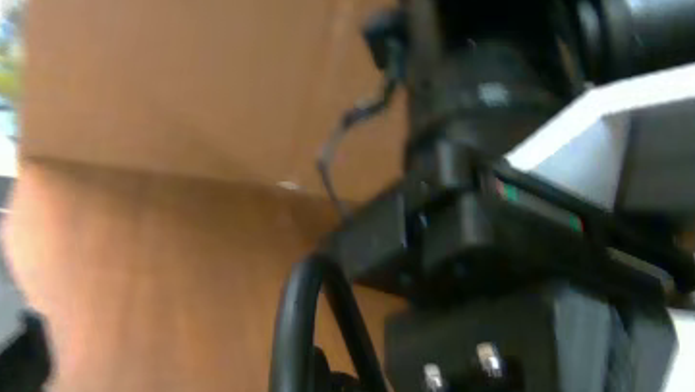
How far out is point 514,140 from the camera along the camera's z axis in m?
0.18

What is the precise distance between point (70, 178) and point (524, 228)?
0.81m

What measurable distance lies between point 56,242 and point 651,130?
0.70 metres

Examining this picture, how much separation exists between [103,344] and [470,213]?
54.7 centimetres

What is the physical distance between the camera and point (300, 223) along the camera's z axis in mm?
923

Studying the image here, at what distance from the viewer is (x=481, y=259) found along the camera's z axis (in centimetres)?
14.5

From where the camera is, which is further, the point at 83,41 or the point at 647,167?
the point at 83,41

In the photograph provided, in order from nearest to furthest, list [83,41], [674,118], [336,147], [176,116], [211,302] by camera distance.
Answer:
[674,118], [211,302], [83,41], [176,116], [336,147]

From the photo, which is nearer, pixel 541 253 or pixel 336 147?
pixel 541 253

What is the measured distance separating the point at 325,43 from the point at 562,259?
778 millimetres

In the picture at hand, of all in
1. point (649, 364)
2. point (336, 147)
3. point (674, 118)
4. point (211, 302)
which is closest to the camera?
point (674, 118)

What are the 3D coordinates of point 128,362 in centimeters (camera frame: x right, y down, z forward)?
(-21.2, 16.0, 59.1)

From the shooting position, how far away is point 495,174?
152 mm

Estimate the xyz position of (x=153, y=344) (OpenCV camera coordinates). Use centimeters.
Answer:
(-19.6, 15.0, 62.0)

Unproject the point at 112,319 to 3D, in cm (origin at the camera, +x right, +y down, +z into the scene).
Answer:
(-24.3, 12.8, 63.4)

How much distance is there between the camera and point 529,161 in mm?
163

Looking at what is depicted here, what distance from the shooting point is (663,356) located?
0.535 ft

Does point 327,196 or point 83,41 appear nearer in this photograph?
point 83,41

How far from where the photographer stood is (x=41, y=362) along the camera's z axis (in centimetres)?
39.1

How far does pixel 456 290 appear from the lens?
0.521 feet

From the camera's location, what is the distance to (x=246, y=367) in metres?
0.63

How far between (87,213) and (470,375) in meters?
0.71

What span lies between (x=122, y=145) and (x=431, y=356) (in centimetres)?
80.0
